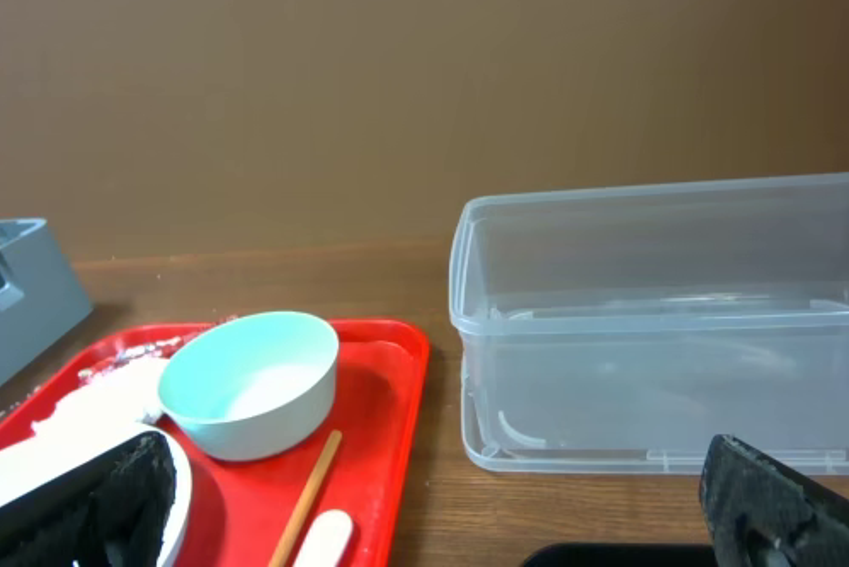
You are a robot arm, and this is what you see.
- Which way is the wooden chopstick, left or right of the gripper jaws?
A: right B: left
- B
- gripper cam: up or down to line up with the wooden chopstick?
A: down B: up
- A
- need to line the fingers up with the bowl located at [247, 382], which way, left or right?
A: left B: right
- A
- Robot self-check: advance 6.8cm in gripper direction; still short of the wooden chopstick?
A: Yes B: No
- A
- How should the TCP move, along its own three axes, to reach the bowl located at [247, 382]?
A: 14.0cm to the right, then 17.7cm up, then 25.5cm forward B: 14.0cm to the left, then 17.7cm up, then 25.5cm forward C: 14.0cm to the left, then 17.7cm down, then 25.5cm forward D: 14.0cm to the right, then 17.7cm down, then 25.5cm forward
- C
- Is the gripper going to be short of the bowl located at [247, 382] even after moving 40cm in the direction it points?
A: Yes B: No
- B
